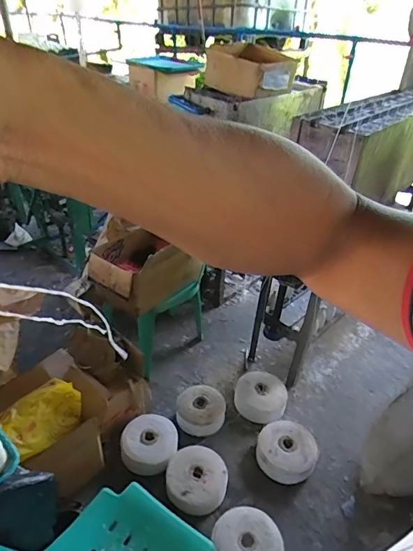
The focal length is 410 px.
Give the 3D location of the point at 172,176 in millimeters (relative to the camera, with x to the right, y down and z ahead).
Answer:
(-18, -52, 215)

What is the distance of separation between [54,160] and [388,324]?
9.54 inches

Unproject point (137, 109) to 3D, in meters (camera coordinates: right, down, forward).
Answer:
(-0.033, -0.079, 0.194)

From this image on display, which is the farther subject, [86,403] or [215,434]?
[215,434]

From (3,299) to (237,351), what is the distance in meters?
1.046

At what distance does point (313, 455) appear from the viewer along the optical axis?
1433 millimetres

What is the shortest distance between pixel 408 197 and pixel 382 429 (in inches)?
44.18

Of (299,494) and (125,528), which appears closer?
(125,528)

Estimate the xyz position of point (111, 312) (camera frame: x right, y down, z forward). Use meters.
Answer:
(-0.423, 0.167, 1.824)

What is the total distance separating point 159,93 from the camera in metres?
2.248

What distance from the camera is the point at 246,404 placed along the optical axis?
155.5 centimetres

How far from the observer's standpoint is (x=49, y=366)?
1.506m

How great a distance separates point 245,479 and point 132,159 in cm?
143.7

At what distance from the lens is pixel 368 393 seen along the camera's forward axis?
168.4 centimetres

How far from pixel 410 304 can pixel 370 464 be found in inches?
53.30

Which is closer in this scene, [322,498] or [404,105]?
[322,498]

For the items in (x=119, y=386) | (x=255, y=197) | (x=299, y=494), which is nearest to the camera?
(x=255, y=197)

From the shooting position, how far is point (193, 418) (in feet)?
4.882

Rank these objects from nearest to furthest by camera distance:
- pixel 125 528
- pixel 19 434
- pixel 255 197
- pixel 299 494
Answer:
pixel 255 197, pixel 125 528, pixel 19 434, pixel 299 494

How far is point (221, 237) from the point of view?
259 millimetres

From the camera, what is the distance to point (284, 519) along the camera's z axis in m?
1.315

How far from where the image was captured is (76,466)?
4.321ft

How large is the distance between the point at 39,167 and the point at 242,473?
1.462m
